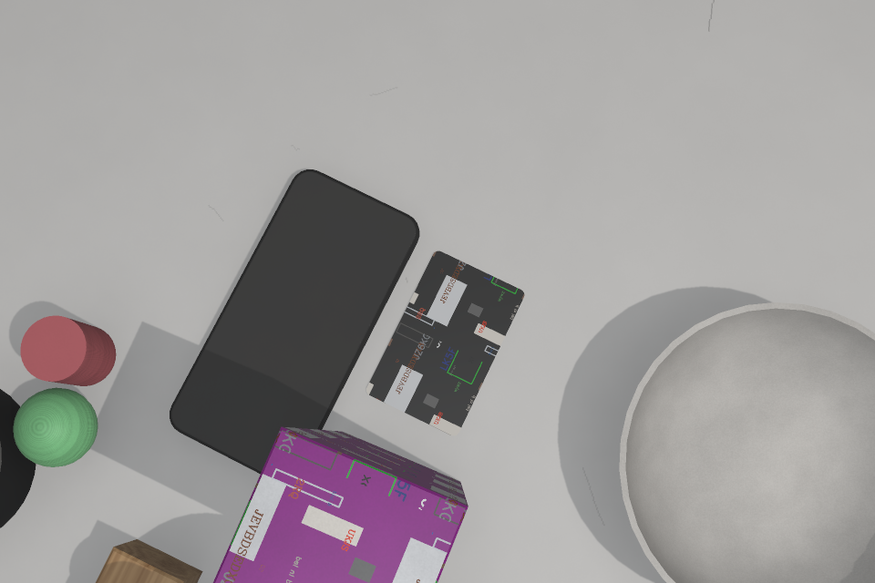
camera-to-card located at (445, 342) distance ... 50.7 centimeters.
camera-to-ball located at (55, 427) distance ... 46.5 centimeters.
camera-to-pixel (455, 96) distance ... 52.9 centimeters.
